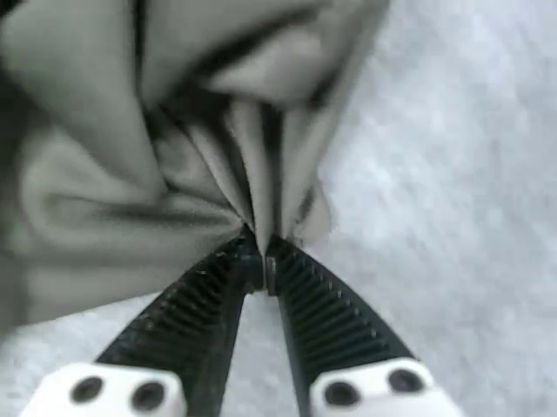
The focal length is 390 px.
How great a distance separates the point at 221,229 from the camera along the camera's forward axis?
13.0 cm

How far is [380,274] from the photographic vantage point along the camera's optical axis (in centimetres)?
12.7

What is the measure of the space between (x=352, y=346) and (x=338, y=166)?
0.161 feet

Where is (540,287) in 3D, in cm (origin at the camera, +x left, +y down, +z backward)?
(-8.7, 2.7, -12.9)

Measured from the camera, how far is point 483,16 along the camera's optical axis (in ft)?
0.32

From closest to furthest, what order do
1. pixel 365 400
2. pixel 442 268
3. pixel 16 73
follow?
pixel 365 400 < pixel 16 73 < pixel 442 268

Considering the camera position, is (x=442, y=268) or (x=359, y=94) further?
(x=442, y=268)

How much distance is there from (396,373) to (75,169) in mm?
102

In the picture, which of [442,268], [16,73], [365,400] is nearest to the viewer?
[365,400]

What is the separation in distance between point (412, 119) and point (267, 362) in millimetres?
95

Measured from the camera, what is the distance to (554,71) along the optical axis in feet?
0.34

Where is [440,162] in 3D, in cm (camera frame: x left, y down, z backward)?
(-4.7, -1.2, -11.2)

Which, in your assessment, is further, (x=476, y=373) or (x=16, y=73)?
(x=476, y=373)

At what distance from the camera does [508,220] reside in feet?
0.39

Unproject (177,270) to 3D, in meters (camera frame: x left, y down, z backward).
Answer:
(0.032, 0.023, -0.132)

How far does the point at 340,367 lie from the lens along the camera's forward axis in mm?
83

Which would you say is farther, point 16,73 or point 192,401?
point 16,73

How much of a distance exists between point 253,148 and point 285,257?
0.03m

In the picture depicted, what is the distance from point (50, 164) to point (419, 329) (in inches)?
5.11

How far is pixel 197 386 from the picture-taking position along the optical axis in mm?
80

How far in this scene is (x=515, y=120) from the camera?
0.354 feet

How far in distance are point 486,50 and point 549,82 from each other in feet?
0.07

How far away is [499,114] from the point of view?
10.7 centimetres
